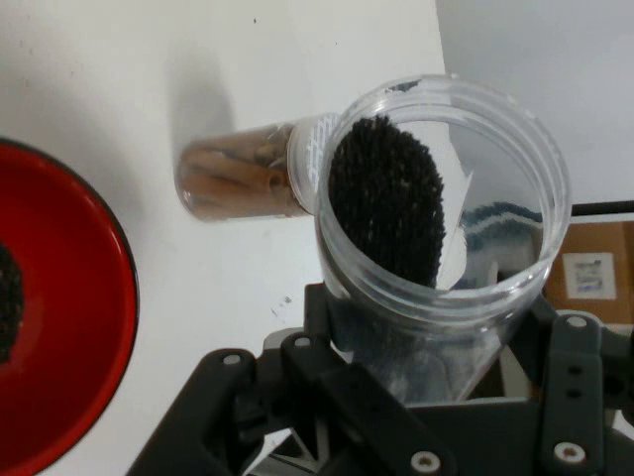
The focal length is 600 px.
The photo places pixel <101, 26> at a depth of 0.375 metres.
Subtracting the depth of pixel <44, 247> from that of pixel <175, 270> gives 0.100 metres.
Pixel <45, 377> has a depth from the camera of 0.312 metres.
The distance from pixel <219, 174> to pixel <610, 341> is 0.291 metres.
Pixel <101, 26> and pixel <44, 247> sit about 0.149 metres from each other.
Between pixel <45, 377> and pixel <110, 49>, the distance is 0.202 metres.
